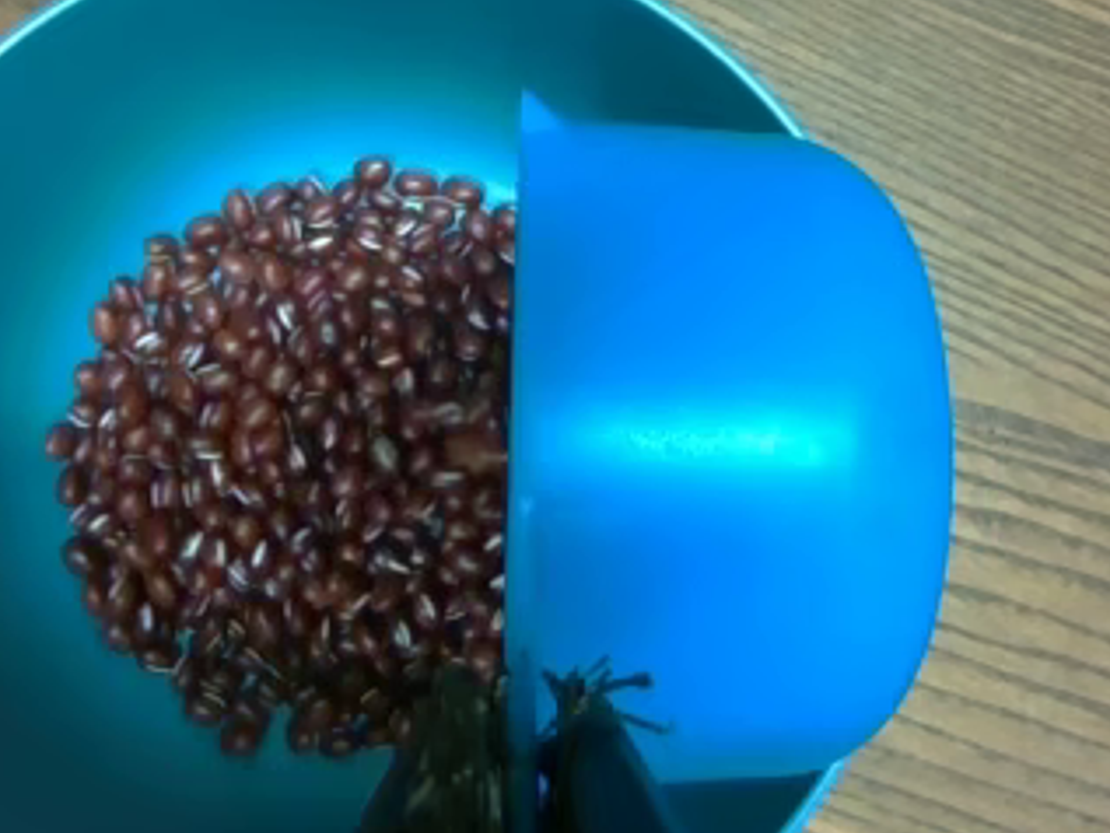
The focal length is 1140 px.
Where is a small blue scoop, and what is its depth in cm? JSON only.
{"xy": [733, 425], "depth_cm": 10.5}
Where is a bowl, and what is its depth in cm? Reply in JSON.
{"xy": [295, 43], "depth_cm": 19.9}
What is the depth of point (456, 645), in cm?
21.7
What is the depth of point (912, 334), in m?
0.11
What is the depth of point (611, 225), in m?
0.11
